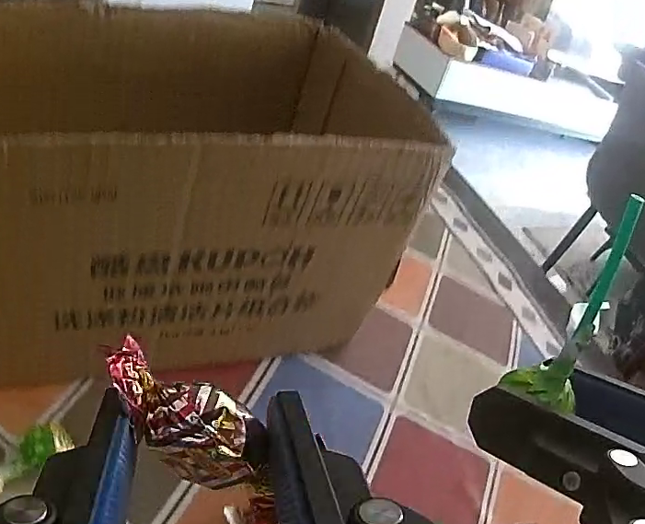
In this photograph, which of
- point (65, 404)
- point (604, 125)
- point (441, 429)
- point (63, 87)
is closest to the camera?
point (65, 404)

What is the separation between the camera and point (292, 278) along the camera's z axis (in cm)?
27.2

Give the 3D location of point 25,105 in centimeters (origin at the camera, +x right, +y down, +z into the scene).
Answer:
(-16.9, -9.3, 28.6)

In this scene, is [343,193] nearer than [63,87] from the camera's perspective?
Yes

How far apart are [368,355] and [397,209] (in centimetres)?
12.0

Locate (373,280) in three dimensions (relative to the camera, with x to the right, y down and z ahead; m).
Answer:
(0.027, 0.010, 0.303)

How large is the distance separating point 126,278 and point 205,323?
56mm

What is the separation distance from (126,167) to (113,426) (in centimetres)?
11.2

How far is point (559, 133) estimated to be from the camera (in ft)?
9.537

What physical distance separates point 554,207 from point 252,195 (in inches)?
95.62

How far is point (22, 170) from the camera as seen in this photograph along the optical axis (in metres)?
0.168

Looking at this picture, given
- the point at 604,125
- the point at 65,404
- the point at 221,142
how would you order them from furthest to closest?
the point at 604,125 → the point at 65,404 → the point at 221,142

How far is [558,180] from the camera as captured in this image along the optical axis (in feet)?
8.642

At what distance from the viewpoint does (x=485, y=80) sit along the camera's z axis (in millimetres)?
2387

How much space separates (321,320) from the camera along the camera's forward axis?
0.312 m

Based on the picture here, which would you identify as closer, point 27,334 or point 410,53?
point 27,334

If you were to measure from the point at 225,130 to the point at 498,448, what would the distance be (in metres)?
0.283

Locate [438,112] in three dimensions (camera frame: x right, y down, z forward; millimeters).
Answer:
(595, -728, 2717)

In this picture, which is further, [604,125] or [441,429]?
[604,125]

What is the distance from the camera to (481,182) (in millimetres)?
2288

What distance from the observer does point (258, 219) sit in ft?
0.762

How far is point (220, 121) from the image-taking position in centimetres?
35.7

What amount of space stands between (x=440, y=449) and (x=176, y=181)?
0.715ft
